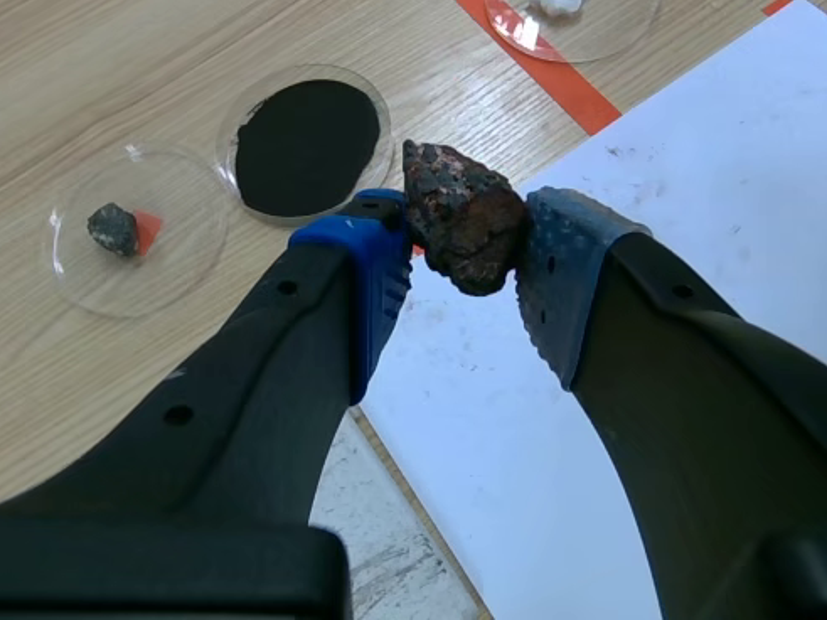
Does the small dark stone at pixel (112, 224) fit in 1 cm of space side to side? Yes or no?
No
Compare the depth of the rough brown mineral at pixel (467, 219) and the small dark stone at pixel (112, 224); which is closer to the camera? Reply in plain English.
The rough brown mineral, by the look of it.
